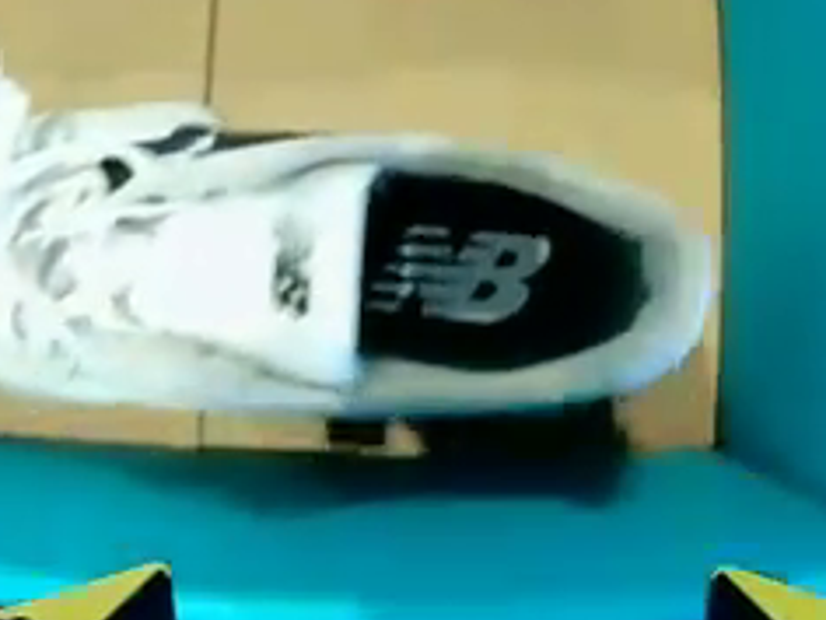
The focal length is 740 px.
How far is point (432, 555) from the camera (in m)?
0.179
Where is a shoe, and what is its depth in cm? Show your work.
Position in the image: (141, 257)
Edge pixels: (267, 410), (303, 139)
Size in pixels = √((303 − 267)² + (410 − 139)²) = 273 px
True size ≈ 6.6 cm
Depth = focal length × true size ÷ size in pixels = 740 × 6.6 ÷ 273 = 17.9 cm
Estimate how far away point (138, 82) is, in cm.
26.9
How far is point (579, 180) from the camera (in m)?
0.190
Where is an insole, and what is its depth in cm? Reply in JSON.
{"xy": [484, 274], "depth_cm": 23.5}
